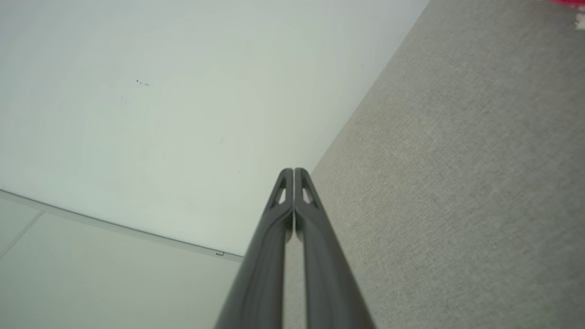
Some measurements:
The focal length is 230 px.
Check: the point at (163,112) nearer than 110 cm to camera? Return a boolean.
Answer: True
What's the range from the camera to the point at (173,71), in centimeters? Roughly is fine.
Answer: 60 cm or so.
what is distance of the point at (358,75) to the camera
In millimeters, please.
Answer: I'd say 584 mm.
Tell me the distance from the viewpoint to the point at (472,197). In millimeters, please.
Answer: It's roughly 164 mm from the lens.
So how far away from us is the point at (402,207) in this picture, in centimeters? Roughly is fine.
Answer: Around 22 cm.
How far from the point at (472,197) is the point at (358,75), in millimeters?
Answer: They're about 493 mm apart.
